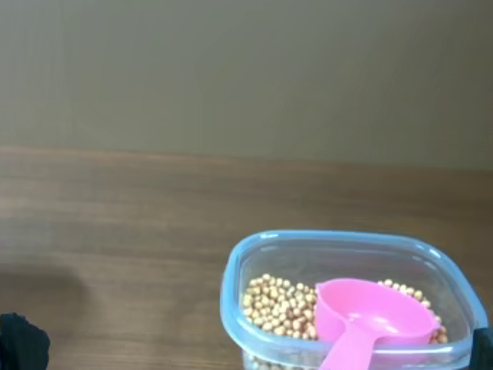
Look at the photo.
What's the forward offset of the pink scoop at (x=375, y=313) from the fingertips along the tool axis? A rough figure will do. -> 17 cm.
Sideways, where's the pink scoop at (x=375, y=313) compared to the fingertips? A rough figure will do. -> Right 7 cm.
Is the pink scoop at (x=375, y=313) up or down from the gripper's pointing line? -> Down.
